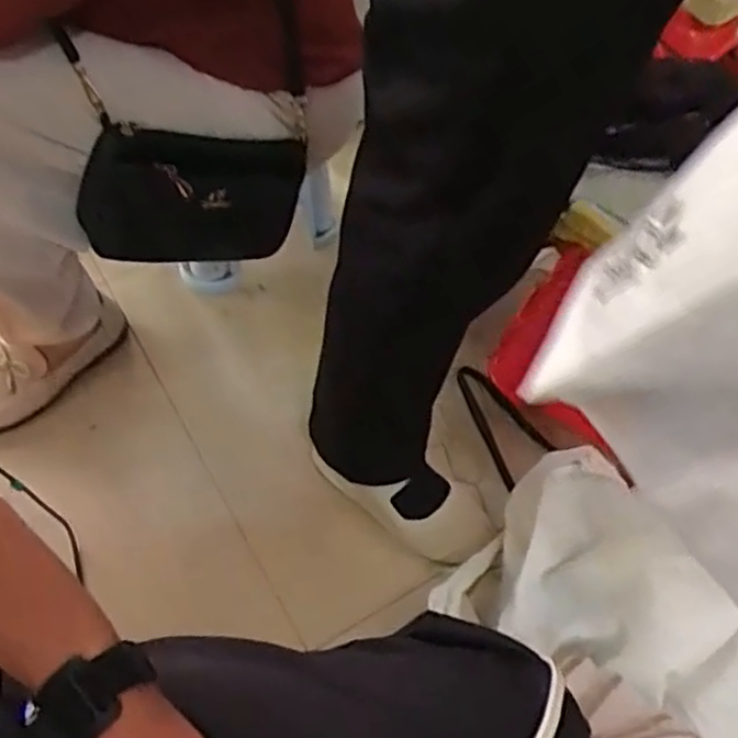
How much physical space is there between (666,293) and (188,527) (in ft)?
2.603

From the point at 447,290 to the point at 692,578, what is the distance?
0.395 m

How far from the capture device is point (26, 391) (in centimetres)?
90.5

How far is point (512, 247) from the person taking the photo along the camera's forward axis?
54.6cm

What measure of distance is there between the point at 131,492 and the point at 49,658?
0.623 m

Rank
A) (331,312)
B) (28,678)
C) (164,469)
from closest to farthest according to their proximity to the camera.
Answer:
(28,678) < (331,312) < (164,469)

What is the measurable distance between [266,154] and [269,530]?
0.455 m

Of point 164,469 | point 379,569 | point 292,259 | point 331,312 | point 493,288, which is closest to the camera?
point 493,288

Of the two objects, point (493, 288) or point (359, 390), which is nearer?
point (493, 288)

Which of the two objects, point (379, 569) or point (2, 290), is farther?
point (379, 569)

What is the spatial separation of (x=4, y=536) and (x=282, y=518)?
0.581 metres

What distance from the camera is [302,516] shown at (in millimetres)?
936

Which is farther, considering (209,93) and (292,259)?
(292,259)

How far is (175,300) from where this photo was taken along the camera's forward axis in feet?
3.491

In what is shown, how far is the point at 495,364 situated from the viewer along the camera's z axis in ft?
3.588

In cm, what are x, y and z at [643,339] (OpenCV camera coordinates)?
(11.0, -1.2, 30.2)

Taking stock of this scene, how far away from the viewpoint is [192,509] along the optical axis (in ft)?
3.191

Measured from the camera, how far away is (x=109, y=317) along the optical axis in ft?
3.263

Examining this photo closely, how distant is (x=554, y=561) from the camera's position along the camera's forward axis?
780 mm

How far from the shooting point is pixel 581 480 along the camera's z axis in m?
0.818

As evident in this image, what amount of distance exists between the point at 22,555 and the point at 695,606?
1.977 ft

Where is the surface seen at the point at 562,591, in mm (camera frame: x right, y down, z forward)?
(195, 224, 762)

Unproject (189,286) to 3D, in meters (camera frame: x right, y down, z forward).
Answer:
(-0.255, -0.118, 1.072)
